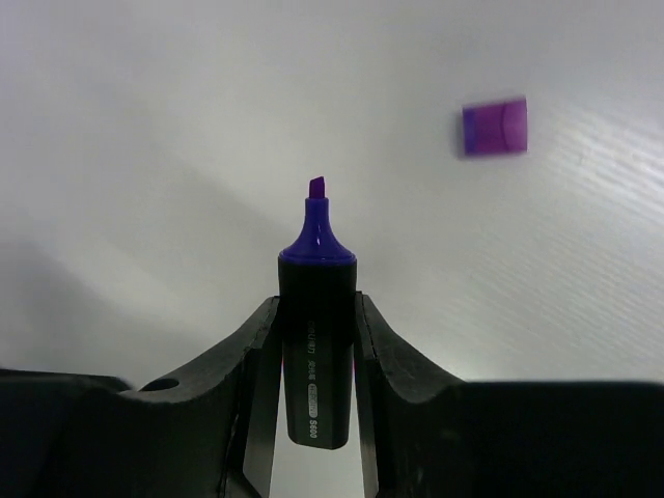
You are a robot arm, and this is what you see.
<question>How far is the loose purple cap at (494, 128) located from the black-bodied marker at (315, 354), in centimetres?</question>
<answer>14.1cm</answer>
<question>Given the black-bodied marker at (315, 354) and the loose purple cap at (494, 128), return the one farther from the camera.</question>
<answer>the loose purple cap</answer>
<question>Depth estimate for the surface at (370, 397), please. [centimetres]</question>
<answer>6.8cm</answer>
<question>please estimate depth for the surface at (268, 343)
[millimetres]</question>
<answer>103mm</answer>
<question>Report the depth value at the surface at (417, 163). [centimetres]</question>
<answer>22.5cm</answer>
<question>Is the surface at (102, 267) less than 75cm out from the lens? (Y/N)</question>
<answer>Y</answer>
